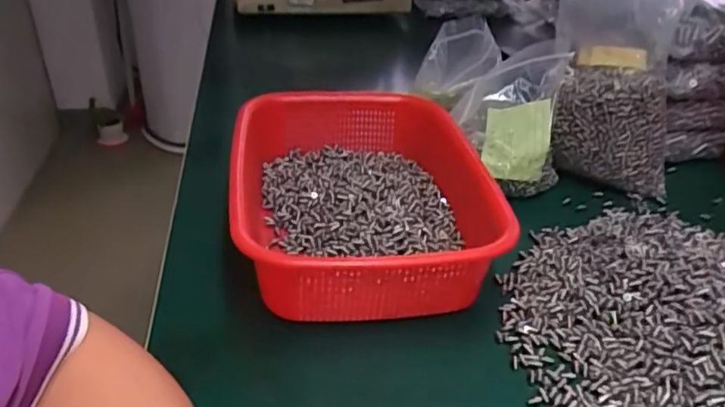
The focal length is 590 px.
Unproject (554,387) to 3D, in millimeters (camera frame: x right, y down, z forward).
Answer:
(124, 119, 380)

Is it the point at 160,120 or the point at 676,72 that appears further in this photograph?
the point at 160,120

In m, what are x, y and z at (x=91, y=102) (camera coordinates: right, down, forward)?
(-0.945, -0.352, 2.041)

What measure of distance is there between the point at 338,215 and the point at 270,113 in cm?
14.6

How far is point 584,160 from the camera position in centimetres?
59.3

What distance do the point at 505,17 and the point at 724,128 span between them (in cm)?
53.6

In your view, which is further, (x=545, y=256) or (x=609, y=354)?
(x=545, y=256)

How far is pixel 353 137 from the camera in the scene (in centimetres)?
59.8

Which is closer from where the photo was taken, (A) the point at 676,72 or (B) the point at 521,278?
(B) the point at 521,278

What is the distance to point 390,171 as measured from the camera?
1.899ft

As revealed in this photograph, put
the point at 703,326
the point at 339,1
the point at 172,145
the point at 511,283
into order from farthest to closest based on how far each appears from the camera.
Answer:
the point at 172,145
the point at 339,1
the point at 511,283
the point at 703,326

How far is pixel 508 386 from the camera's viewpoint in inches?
15.06

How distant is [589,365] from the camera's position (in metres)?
0.396

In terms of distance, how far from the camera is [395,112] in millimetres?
590

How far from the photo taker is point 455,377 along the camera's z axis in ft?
1.248

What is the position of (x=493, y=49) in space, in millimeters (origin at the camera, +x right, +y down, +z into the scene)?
(139, -164, 622)

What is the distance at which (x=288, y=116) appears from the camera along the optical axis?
22.87 inches

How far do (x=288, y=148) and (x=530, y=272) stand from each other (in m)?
0.269

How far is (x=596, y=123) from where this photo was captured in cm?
56.8

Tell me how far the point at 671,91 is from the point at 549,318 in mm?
327

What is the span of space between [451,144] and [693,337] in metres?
0.239

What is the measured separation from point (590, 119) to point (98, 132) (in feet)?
6.036

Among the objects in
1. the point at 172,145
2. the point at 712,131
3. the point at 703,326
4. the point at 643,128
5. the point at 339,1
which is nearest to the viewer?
the point at 703,326
